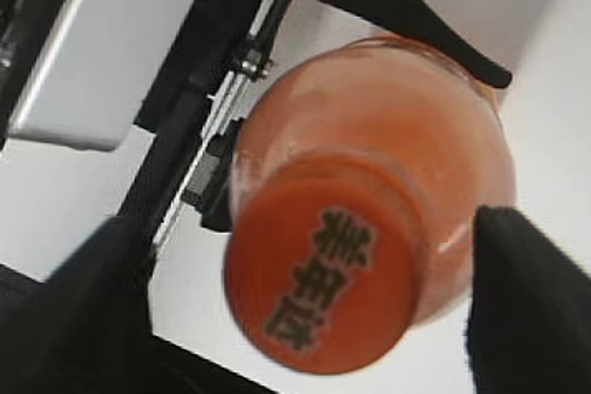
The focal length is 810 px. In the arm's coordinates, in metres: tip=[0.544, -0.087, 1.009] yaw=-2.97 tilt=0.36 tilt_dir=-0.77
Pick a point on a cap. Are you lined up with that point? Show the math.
Cap: at (324, 266)
Going straight down, the gripper lands at: (311, 277)
Gap right in the picture ≈ 0.004 m
Gap up in the picture ≈ 0.004 m
Picture right, in the arm's axes = (cos(yaw), sin(yaw)) = (cos(-2.97), sin(-2.97)) = (-0.985, -0.171)
Picture up, in the arm's axes = (-sin(yaw), cos(yaw)) = (0.171, -0.985)
Move = gap right × picture right + gap up × picture up = 0.004 × (-0.985, -0.171) + 0.004 × (0.171, -0.985) = (-0.003, -0.005) m
Target = tip + move = (0.544, -0.087) + (-0.003, -0.005) = (0.541, -0.092) m
Length of the move = √((-0.003)² + (-0.005)²) = 0.006 m
Lined up (within 0.02 m)? 0.006 < 0.02, so yes
